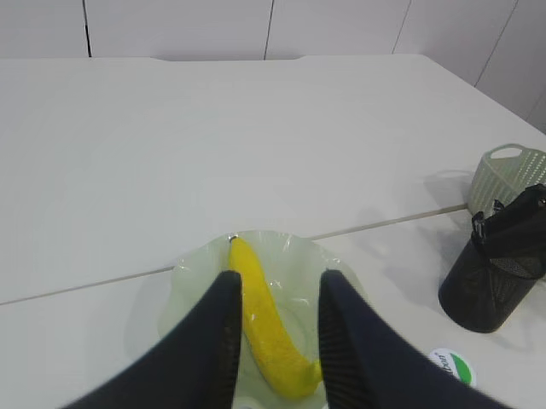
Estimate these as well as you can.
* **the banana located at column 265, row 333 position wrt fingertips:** left 1.2 cm, down 21.0 cm and forward 23.8 cm
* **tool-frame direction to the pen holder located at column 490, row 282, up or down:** down
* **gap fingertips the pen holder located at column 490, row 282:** 41.9 cm
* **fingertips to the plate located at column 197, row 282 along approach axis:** 28.8 cm
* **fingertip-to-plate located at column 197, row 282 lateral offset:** left 8.8 cm
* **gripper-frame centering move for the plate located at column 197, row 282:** left 8.8 cm and down 18.4 cm
